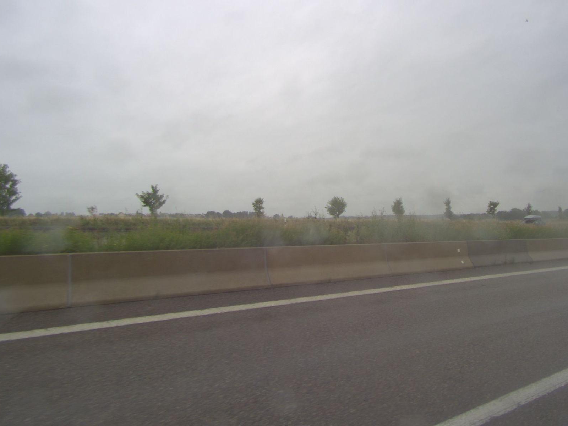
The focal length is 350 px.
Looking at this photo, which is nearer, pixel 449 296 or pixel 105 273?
pixel 105 273

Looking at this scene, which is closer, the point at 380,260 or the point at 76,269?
the point at 76,269

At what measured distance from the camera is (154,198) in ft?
98.7

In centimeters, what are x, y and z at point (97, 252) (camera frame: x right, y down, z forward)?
(-310, 64, 585)

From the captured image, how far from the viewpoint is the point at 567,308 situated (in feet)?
18.8

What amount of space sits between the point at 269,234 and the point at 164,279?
2.42m

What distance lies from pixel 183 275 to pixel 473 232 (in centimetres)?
997

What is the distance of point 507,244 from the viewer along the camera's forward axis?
12.2 meters

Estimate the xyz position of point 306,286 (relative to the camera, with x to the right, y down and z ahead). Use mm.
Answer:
(483, 1496, 7360)

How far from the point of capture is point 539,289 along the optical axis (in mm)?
7179

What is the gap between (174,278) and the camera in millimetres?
6460

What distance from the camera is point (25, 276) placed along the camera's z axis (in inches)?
209

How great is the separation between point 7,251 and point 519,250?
14.5 meters

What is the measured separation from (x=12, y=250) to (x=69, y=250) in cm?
78

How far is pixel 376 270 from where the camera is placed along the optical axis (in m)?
8.71

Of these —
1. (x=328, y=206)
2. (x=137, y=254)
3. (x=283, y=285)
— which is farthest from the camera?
(x=328, y=206)

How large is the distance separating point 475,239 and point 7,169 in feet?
101

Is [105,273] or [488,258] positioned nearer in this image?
[105,273]

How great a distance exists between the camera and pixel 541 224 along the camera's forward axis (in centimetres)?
1472

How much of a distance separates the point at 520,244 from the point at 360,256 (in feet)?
25.7

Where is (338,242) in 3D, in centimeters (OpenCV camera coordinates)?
(131, 70, 841)

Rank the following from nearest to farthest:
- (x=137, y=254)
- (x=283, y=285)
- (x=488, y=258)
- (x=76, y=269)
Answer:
1. (x=76, y=269)
2. (x=137, y=254)
3. (x=283, y=285)
4. (x=488, y=258)

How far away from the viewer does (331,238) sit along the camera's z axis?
8.72m
